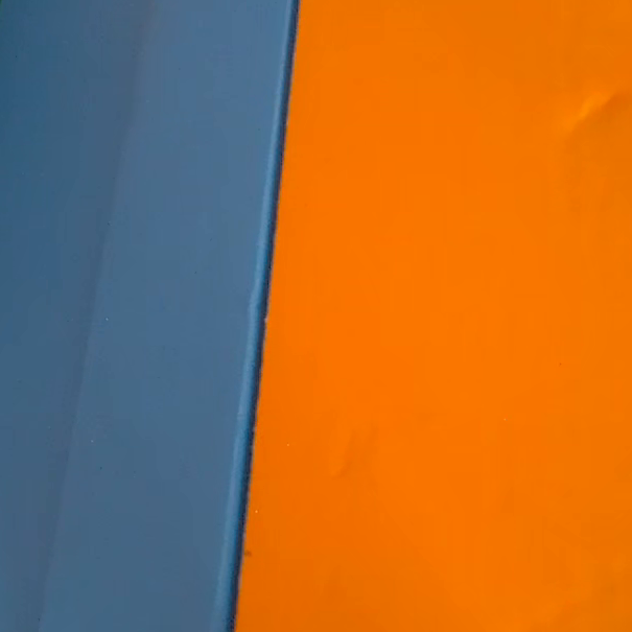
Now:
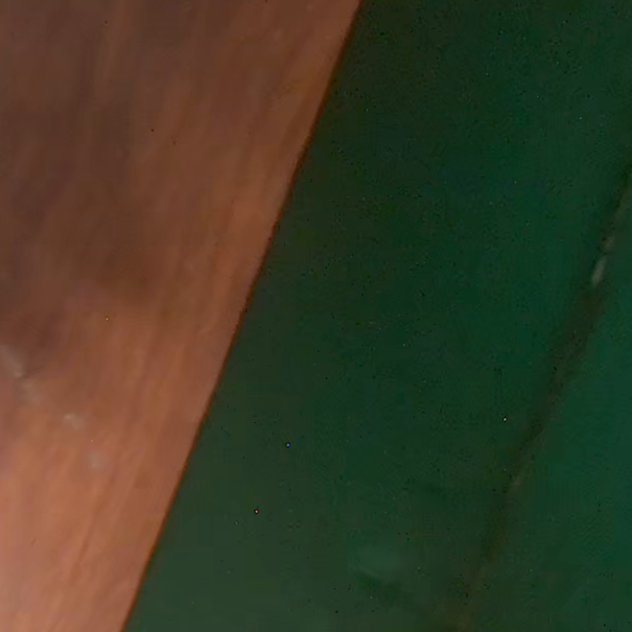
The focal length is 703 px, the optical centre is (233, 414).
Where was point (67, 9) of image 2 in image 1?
out of view
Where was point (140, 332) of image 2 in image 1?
out of view
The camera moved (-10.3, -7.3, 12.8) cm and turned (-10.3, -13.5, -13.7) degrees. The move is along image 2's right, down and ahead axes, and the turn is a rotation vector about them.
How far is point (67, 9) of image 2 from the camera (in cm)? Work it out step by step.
Same point in image 1: out of view, so can't triangulate
Depth ≈ 12.6 cm
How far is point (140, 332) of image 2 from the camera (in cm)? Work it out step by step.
Same point in image 1: out of view, so can't triangulate
Depth ≈ 15.0 cm
